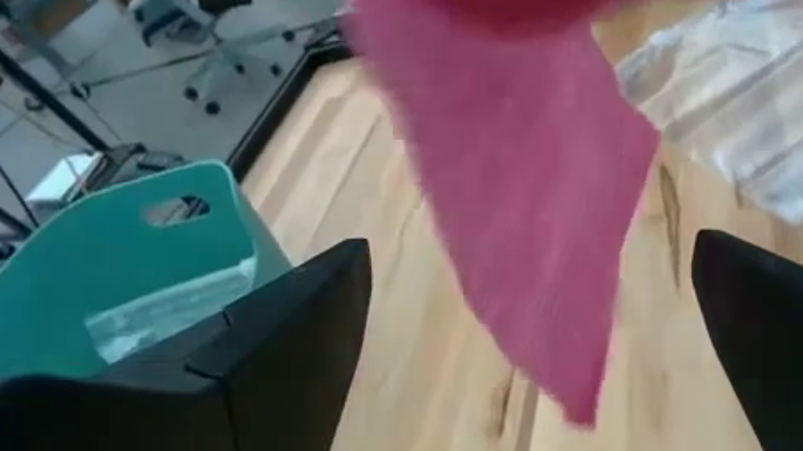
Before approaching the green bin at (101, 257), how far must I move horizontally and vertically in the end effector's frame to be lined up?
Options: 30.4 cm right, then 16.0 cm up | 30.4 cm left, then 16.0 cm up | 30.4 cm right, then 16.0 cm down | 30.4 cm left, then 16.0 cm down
30.4 cm left, then 16.0 cm down
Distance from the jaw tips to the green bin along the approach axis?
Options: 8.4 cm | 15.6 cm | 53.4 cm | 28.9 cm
28.9 cm
